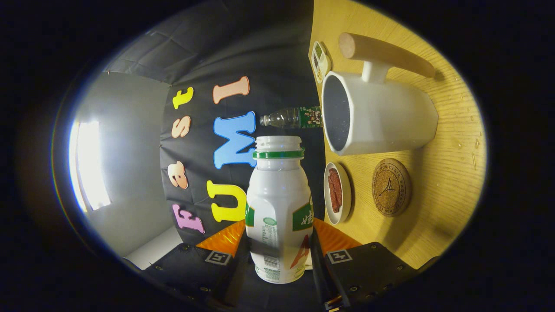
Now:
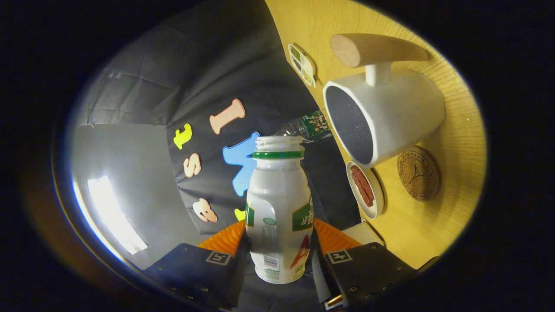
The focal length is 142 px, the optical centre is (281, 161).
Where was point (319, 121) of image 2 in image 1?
[314, 116]
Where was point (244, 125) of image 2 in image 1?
[244, 102]
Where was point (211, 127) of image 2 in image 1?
[213, 96]
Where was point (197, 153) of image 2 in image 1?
[190, 116]
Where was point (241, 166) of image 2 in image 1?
[227, 139]
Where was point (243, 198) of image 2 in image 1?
[218, 171]
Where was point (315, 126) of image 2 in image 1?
[309, 119]
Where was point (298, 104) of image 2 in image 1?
[302, 97]
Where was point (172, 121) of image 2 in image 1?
[178, 82]
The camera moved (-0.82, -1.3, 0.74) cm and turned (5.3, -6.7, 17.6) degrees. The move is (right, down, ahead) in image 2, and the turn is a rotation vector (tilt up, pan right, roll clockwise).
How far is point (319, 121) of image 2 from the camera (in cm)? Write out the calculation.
Match in image 1: (314, 116)
Lens distortion: too large to triangulate
Estimated depth ≈ 30.6 cm
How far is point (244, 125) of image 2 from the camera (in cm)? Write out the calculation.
Match in image 1: (244, 102)
Lens distortion: too large to triangulate
Estimated depth ≈ 82.6 cm
